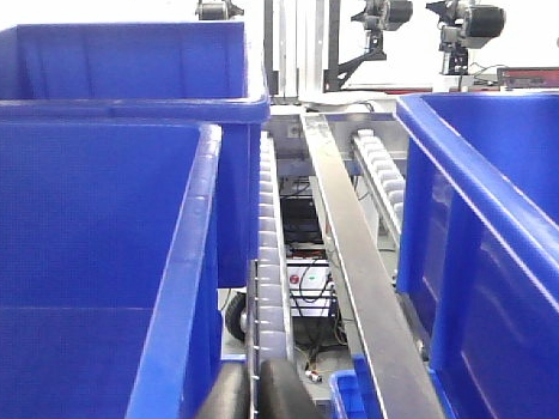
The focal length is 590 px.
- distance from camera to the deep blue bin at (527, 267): 24 cm
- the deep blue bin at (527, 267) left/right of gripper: Right
